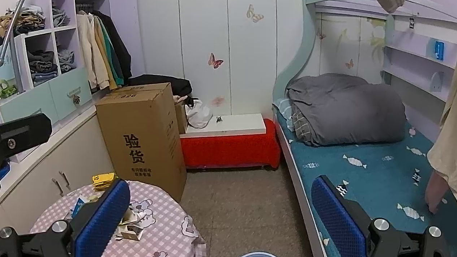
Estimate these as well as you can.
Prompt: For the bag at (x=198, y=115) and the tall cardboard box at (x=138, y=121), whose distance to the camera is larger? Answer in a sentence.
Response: Measured from the camera, the farther of the bag at (x=198, y=115) and the tall cardboard box at (x=138, y=121) is the bag.

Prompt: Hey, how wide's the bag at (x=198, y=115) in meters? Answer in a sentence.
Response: The real-world width of the bag at (x=198, y=115) is close to 0.22 m.

